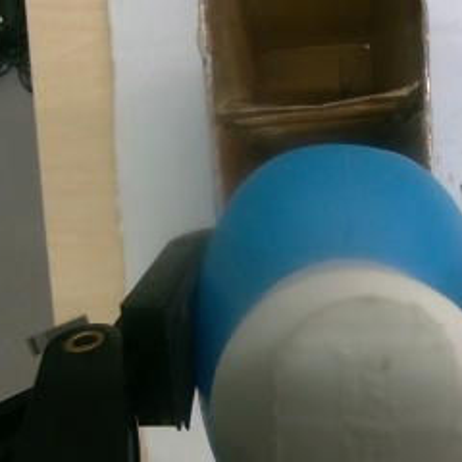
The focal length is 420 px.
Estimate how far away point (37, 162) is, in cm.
106.8
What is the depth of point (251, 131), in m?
0.258
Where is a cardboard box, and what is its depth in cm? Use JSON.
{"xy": [316, 79], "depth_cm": 35.8}
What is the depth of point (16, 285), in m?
1.090
